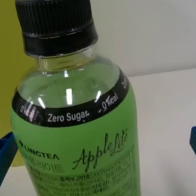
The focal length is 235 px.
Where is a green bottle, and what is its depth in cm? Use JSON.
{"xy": [84, 145], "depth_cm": 9.2}
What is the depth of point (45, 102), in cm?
9.3
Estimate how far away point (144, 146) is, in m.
0.286
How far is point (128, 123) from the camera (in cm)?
10.2
